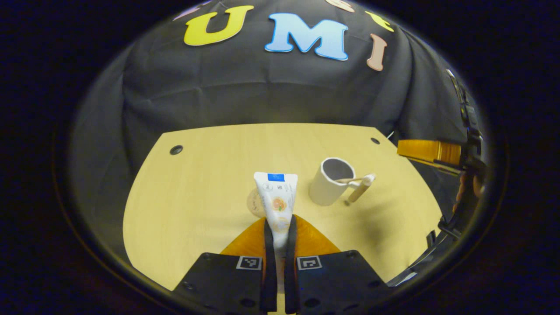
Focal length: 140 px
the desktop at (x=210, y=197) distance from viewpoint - 12.1 inches
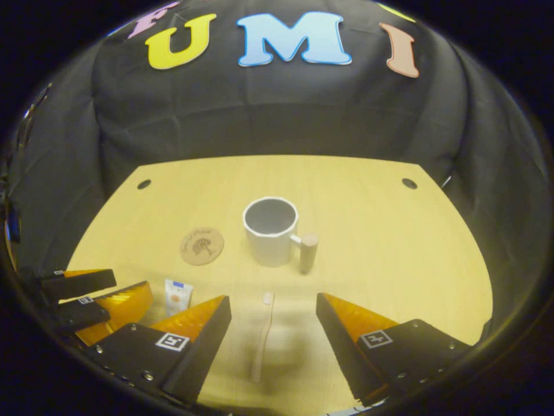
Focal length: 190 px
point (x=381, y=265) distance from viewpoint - 11.5 inches
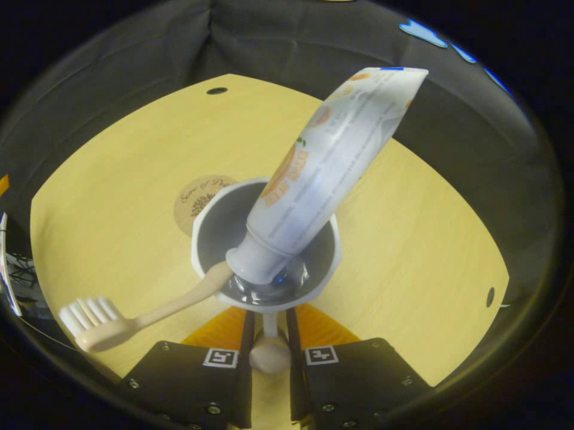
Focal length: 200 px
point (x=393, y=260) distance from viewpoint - 8.2 inches
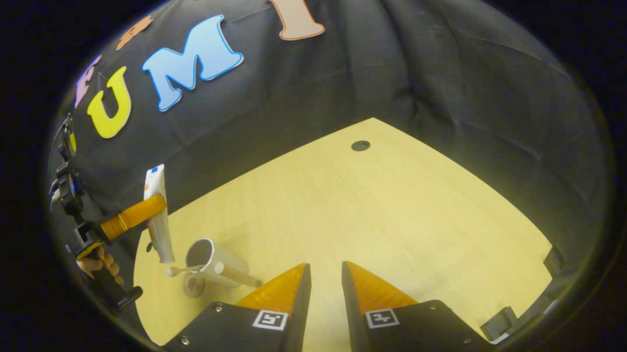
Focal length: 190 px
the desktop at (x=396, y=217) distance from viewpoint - 12.3 inches
